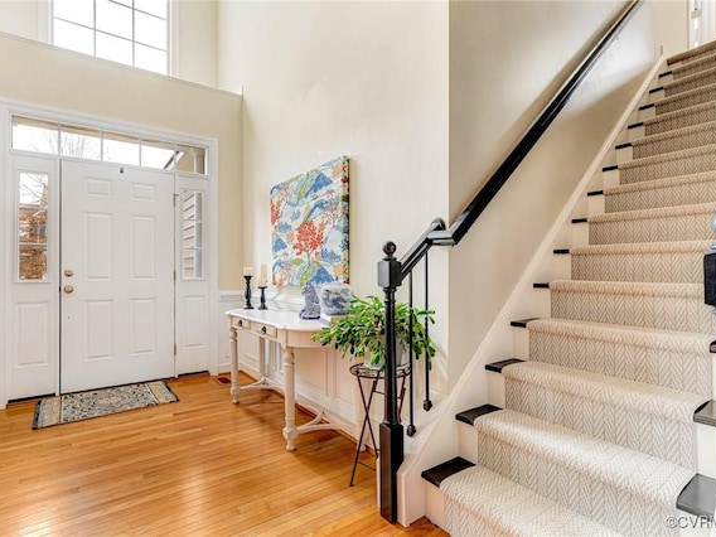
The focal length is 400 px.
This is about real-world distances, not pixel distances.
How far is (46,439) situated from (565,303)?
3.21 meters

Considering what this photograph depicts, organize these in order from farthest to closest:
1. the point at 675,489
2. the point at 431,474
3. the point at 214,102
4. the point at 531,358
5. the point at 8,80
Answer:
1. the point at 214,102
2. the point at 8,80
3. the point at 531,358
4. the point at 431,474
5. the point at 675,489

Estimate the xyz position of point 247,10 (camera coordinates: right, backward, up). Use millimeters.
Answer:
(-1109, -3948, 2580)

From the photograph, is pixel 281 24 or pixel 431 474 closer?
pixel 431 474

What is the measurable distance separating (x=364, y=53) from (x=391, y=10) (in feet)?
0.93

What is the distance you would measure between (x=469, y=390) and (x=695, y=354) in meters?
0.85

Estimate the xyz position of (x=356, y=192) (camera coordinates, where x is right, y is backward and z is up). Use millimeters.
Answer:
(-16, -2533, 484)

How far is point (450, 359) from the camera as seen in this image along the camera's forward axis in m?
1.89

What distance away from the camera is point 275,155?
3.54 metres

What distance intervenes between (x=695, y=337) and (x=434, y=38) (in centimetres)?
171

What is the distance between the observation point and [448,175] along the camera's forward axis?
1.91 m

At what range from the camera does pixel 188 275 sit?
3898 mm

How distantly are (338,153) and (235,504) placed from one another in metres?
2.10

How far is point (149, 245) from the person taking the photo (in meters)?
3.67

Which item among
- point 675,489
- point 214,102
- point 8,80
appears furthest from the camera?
point 214,102

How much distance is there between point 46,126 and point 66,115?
186 millimetres

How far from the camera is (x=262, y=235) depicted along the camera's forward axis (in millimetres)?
3759

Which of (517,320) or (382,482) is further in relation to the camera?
(517,320)

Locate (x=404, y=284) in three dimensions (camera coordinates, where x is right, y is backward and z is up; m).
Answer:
(0.24, -2.13, -0.08)

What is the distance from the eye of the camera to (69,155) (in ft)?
10.9

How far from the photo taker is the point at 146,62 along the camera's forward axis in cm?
445

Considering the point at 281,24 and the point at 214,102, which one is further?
the point at 214,102

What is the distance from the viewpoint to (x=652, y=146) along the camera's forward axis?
2740mm
